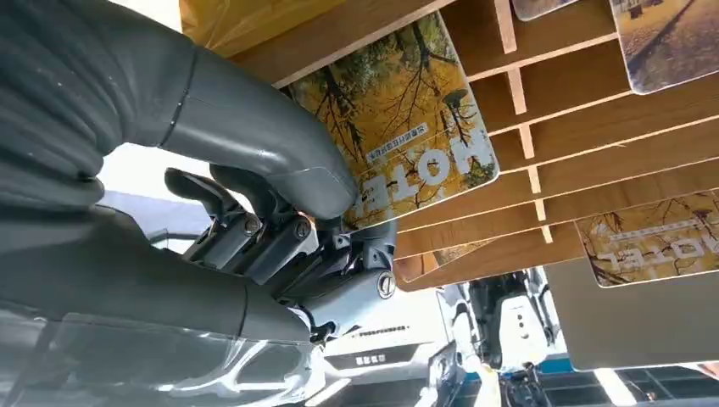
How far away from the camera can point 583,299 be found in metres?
0.323

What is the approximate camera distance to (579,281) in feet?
1.086

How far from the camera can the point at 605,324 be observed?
0.308 m
